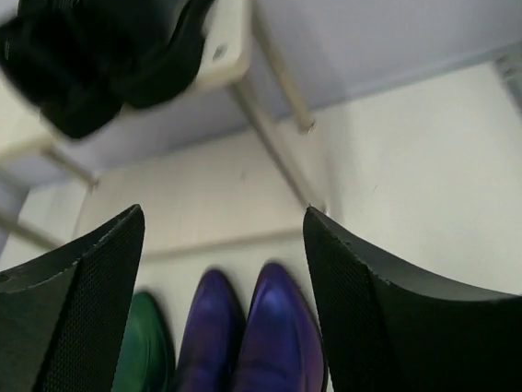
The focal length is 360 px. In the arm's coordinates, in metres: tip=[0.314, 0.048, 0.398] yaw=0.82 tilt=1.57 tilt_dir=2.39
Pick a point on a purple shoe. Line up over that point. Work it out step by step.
Purple shoe: pixel (281, 357)
Going straight down, the gripper lands at: (376, 376)
Offset right in the picture ~ -0.091 m
Offset up in the picture ~ 0.016 m
Picture right, in the arm's axes = (cos(yaw), sin(yaw)) = (cos(0.82), sin(0.82)) = (0.682, 0.731)
Picture up, in the arm's axes = (-sin(yaw), cos(yaw)) = (-0.731, 0.682)
Move = offset right * picture right + offset up * picture up = -0.091 * (0.682, 0.731) + 0.016 * (-0.731, 0.682) = (-0.074, -0.056) m
Goal = tip + move = (0.314, 0.048) + (-0.074, -0.056) = (0.240, -0.008) m
Distance to move = sqrt((-0.074)**2 + (-0.056)**2) = 0.093 m
Lined up before moving (within 0.02 m)? 0.093 >= 0.02, so no
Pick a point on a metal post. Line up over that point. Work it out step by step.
Metal post: pixel (242, 89)
Going straight down, the gripper lands at: (376, 376)
Offset right in the picture ~ -0.020 m
Offset up in the picture ~ 0.175 m
Picture right, in the arm's axes = (cos(yaw), sin(yaw)) = (cos(0.82), sin(0.82)) = (0.682, 0.731)
Picture up, in the arm's axes = (-sin(yaw), cos(yaw)) = (-0.731, 0.682)
Move = offset right * picture right + offset up * picture up = -0.020 * (0.682, 0.731) + 0.175 * (-0.731, 0.682) = (-0.142, 0.105) m
Goal = tip + move = (0.314, 0.048) + (-0.142, 0.105) = (0.172, 0.153) m
Distance to move = sqrt((-0.142)**2 + 0.105**2) = 0.177 m
Lined up before moving (within 0.02 m)? 0.177 >= 0.02, so no
